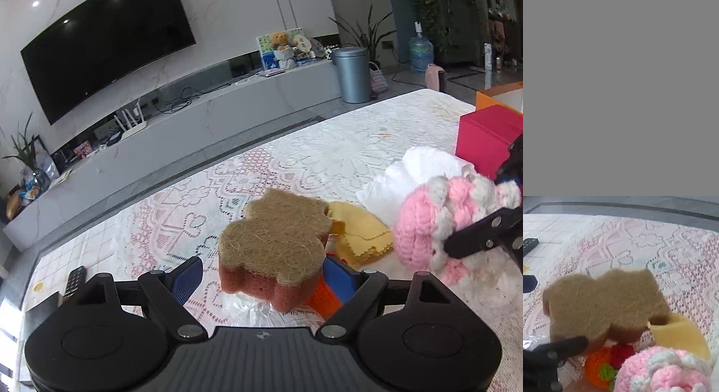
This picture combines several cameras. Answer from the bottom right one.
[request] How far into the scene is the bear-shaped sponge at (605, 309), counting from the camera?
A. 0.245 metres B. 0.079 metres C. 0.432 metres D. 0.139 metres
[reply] A.
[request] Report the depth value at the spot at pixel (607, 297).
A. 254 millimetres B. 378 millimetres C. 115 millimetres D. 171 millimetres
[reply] A.
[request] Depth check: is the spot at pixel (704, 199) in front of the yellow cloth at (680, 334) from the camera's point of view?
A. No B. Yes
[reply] A.
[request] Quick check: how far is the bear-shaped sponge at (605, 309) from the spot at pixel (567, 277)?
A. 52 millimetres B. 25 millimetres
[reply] A.
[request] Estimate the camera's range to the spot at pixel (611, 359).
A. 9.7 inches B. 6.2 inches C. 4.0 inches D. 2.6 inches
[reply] A.
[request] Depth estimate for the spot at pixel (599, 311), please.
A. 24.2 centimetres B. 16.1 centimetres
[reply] A.
